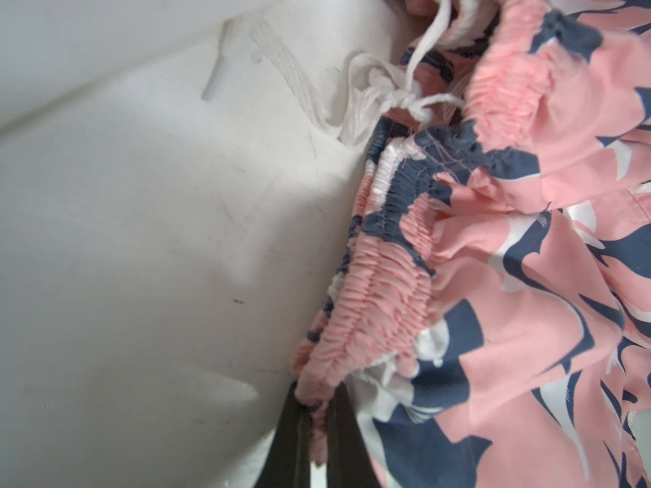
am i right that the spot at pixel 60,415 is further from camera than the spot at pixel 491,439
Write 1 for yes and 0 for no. 0
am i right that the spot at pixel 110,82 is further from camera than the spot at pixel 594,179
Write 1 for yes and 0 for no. 0
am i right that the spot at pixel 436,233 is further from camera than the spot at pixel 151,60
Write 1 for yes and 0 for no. 1
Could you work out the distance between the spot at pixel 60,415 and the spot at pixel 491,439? about 134 mm
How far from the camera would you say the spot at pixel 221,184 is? about 76 mm
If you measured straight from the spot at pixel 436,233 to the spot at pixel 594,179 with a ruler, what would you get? about 77 mm
